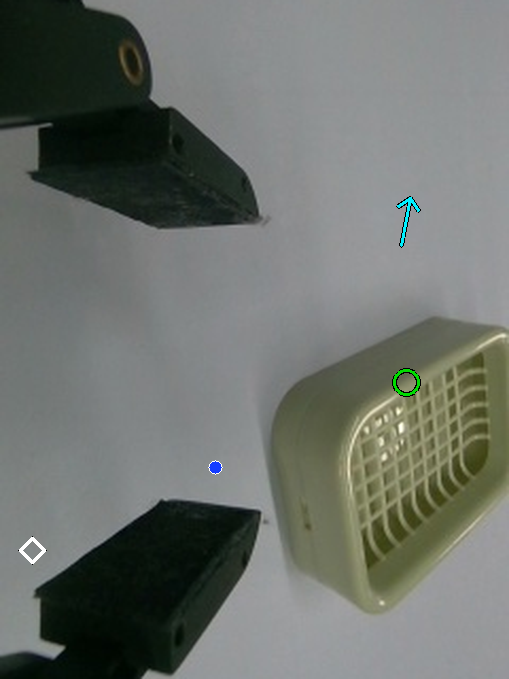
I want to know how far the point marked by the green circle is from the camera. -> ~16.4 cm
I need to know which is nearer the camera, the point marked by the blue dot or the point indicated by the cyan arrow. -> the point marked by the blue dot
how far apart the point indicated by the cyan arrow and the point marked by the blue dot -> ~14.5 cm
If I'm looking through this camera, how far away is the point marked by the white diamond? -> ~12.6 cm
